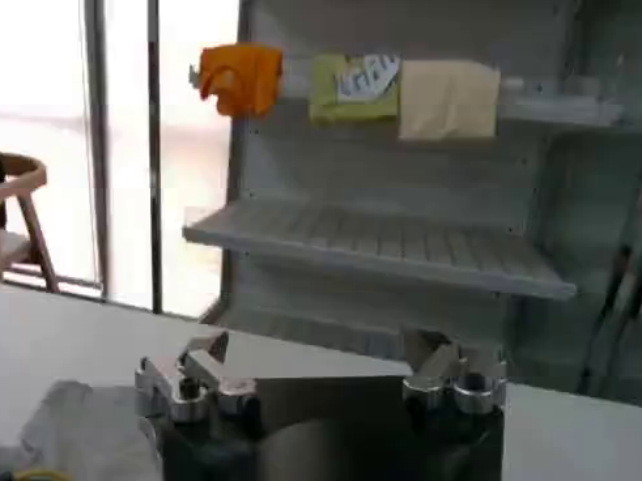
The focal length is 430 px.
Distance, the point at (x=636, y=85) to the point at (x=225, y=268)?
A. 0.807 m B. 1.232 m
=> B
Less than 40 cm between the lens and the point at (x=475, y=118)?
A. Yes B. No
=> B
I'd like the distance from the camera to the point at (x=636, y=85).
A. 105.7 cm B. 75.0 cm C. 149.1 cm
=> A
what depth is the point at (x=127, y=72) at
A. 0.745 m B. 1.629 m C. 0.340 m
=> B
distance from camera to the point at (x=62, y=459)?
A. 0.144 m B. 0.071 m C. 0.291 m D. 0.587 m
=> C
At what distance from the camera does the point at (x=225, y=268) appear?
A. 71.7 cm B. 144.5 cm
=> B
